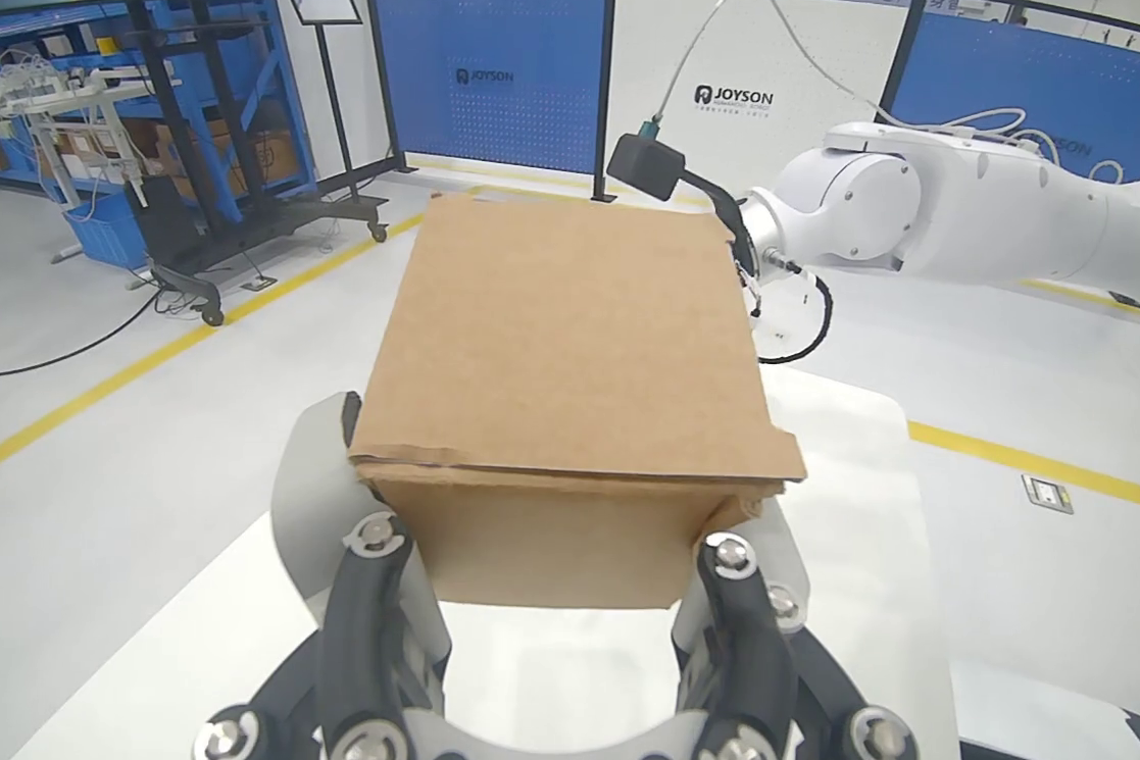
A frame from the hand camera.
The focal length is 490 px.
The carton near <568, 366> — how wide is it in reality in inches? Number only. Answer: 3.1
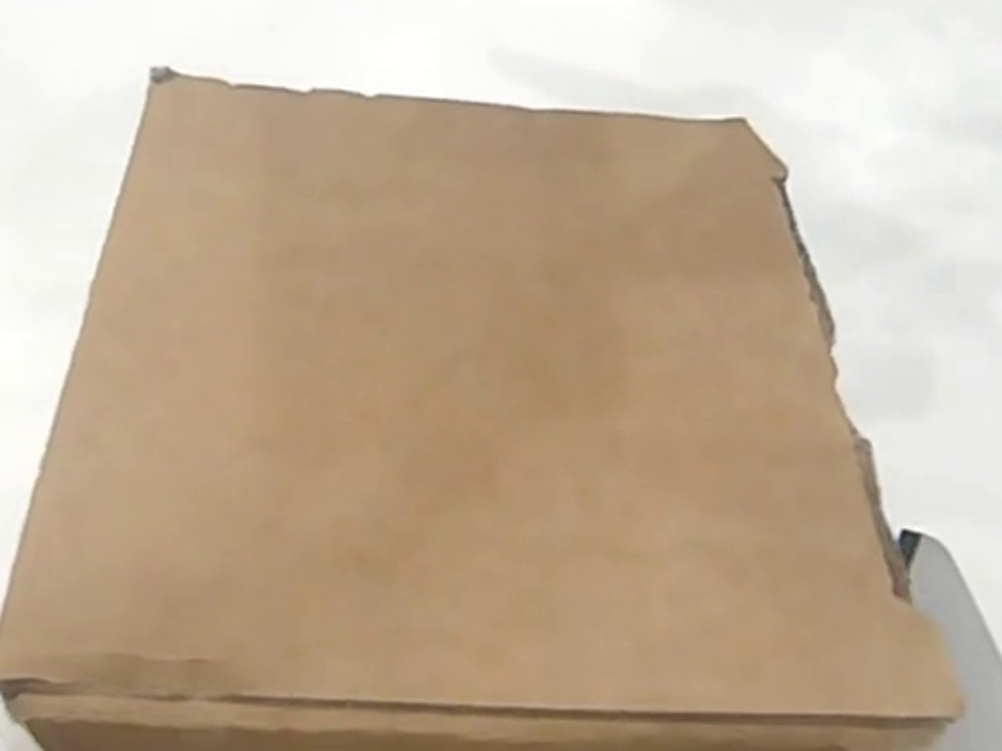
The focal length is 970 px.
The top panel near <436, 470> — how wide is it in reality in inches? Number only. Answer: 3.1
